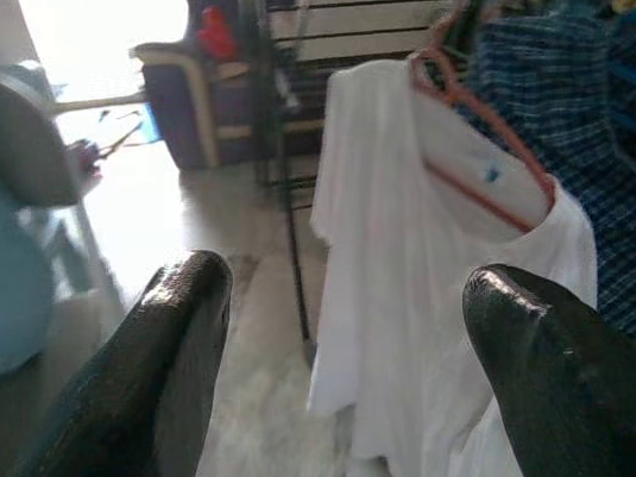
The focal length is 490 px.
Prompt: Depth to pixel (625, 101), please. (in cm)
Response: around 50.4 centimeters

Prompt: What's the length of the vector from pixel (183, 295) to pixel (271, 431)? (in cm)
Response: around 97.5 centimeters

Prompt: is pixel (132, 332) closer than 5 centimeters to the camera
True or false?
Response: false

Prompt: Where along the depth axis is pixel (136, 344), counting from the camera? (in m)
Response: around 0.067 meters

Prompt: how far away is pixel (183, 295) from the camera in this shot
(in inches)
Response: around 3.1 inches

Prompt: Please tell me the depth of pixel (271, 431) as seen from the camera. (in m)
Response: around 0.974 meters

